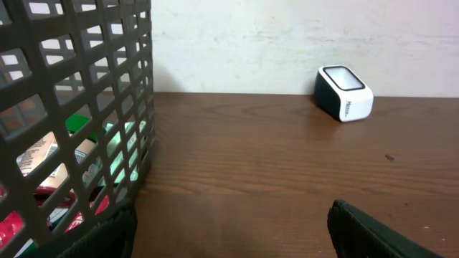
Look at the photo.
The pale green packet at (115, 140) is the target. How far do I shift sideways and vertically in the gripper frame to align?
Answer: Left: 10.9 centimetres / down: 3.5 centimetres.
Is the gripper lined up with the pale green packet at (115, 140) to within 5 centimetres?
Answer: Nope.
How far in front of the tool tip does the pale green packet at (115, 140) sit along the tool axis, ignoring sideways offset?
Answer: Approx. 12.2 centimetres.
